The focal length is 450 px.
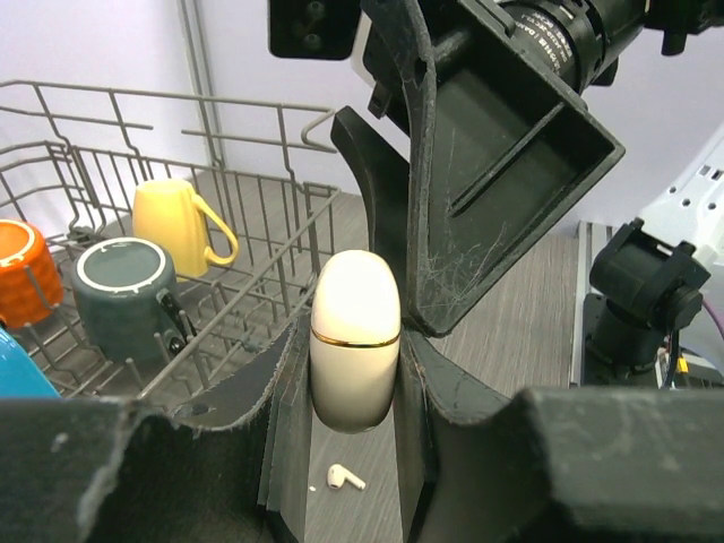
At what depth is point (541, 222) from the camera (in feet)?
0.44

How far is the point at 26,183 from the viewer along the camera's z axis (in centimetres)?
59.5

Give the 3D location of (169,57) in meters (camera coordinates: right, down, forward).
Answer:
(-0.343, -0.383, 0.777)

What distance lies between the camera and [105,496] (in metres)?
0.03

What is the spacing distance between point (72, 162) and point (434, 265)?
0.64 metres

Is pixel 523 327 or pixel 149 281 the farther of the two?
pixel 523 327

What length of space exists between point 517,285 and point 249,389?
0.55 metres

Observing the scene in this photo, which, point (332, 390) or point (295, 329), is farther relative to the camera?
point (295, 329)

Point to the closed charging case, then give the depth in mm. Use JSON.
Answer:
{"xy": [353, 356], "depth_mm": 101}

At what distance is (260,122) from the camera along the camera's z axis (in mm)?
849

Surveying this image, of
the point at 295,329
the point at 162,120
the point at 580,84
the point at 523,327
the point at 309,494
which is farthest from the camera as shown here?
the point at 162,120

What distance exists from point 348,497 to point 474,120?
12.37 inches

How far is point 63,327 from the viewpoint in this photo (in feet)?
1.54

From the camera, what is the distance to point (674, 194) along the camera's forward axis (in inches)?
15.23

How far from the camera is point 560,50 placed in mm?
175

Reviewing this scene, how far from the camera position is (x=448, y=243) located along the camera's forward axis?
132 mm

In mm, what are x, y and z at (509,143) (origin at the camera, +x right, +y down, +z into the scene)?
(47, -42, 143)

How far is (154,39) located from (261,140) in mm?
477

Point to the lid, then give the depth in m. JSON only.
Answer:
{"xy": [353, 292], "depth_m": 0.103}
